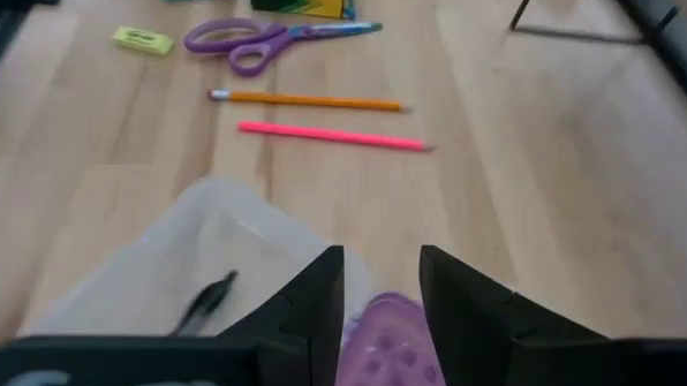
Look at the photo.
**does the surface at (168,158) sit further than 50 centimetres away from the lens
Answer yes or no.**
No.

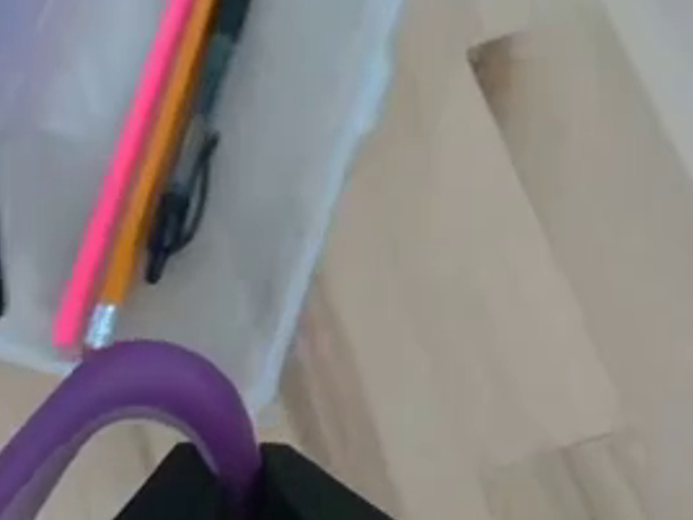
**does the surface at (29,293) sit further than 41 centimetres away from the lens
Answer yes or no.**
No.

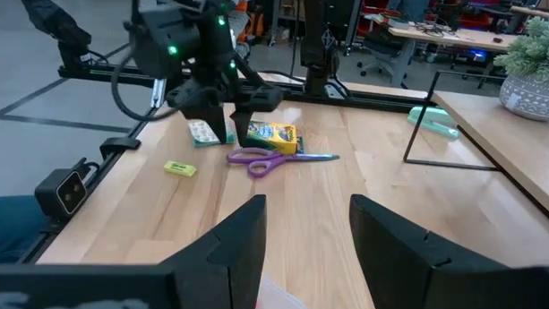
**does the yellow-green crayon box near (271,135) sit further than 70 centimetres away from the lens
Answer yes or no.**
No.

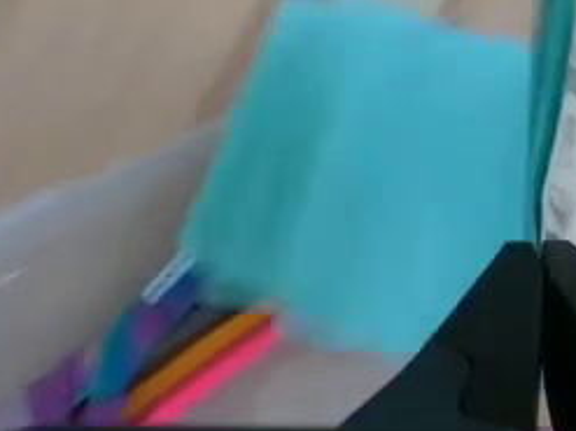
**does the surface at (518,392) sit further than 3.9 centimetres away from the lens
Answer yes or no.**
Yes.

